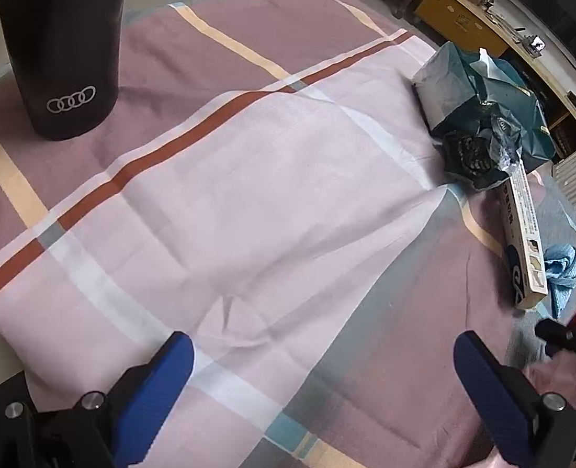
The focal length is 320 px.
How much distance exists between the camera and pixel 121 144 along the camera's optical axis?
6.42 inches

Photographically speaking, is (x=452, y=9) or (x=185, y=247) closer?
(x=185, y=247)

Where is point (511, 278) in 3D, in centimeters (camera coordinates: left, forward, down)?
(-18.3, 21.6, 3.6)

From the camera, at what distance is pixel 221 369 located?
0.128 metres

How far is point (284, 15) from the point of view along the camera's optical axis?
0.285m

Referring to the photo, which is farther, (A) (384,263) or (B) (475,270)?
(B) (475,270)

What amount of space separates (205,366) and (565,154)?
2494 millimetres

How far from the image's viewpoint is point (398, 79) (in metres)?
0.292

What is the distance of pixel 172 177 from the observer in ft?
0.540

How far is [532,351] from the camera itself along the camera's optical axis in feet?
0.647

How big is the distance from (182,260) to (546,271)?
1.045ft

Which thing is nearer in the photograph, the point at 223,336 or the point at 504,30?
the point at 223,336

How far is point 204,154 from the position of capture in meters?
0.177

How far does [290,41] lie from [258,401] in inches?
11.26

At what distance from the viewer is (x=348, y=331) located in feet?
0.518

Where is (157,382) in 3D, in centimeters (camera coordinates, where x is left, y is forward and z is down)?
(4.0, 8.4, 4.4)

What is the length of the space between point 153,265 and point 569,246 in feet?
1.182

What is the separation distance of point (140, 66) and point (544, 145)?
389 mm

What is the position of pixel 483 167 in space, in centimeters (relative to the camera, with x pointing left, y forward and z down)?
(-14.7, 20.9, -5.3)

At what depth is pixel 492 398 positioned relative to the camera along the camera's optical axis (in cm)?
7.0

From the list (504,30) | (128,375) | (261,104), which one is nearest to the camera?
(128,375)

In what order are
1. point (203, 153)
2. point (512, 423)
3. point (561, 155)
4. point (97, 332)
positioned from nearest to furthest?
point (512, 423)
point (97, 332)
point (203, 153)
point (561, 155)

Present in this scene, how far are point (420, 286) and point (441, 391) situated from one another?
0.221 ft
